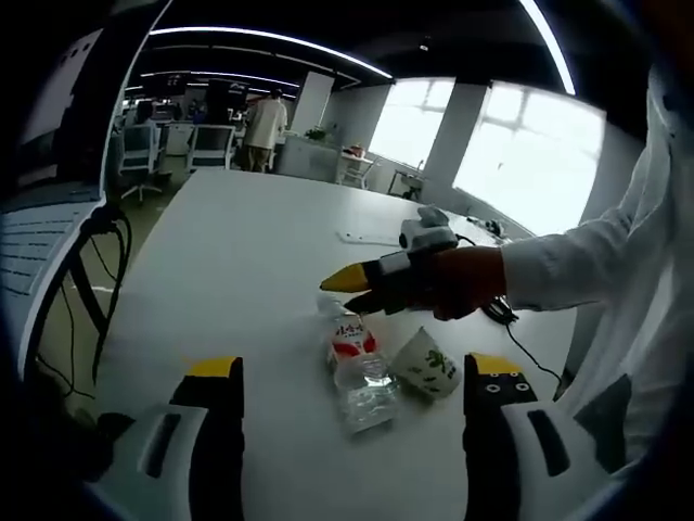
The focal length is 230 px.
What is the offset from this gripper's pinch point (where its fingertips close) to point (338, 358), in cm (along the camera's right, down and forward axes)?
(-1.3, 5.0, 8.9)

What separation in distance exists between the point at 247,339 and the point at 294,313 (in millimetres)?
81

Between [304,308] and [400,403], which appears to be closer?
[400,403]

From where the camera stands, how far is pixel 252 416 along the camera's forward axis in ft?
0.53

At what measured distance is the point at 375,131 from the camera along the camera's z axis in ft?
14.06

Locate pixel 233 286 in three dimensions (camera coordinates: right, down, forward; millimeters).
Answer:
(-179, 40, 305)

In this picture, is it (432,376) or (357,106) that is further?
(357,106)

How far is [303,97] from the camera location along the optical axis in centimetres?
461.5

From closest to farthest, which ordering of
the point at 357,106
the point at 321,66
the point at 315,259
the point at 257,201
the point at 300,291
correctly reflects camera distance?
the point at 300,291 → the point at 315,259 → the point at 257,201 → the point at 321,66 → the point at 357,106

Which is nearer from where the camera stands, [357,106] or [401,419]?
[401,419]

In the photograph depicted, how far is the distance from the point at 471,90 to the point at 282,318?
3718mm

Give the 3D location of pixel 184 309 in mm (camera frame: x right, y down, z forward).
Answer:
(-219, 66, 231)

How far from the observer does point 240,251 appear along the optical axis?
0.38 meters

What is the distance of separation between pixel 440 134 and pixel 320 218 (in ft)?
10.56

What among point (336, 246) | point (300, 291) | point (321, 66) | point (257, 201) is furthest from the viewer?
point (321, 66)

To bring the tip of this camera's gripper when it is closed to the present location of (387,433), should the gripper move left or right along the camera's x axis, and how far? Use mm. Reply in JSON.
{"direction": "right", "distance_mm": 38}

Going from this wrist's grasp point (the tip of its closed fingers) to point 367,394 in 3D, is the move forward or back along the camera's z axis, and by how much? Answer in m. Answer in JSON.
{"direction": "forward", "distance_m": 0.079}

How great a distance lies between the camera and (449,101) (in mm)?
2689

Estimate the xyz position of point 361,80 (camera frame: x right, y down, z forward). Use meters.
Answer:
(0.192, -4.472, 4.476)

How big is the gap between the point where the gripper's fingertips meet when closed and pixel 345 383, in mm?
108

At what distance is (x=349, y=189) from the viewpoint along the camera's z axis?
3.621ft

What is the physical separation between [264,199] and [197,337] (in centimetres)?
52.1

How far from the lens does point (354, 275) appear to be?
0.25 m

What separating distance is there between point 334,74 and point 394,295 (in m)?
6.42

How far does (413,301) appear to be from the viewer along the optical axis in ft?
0.93

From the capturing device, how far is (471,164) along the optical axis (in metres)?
2.58

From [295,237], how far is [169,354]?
0.36 metres
